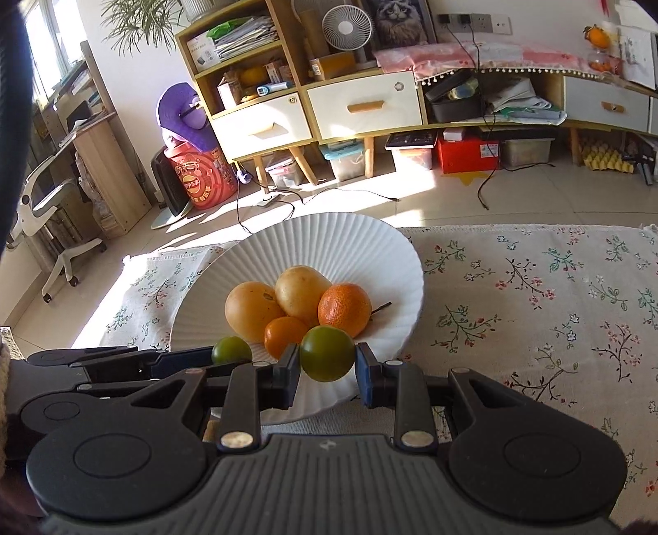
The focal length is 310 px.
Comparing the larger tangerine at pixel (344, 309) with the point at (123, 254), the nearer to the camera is the larger tangerine at pixel (344, 309).
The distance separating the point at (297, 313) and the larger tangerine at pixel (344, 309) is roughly four centimetres.
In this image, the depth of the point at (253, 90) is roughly ninety-seven centimetres.
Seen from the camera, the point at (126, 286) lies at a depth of thirty-eight centimetres.
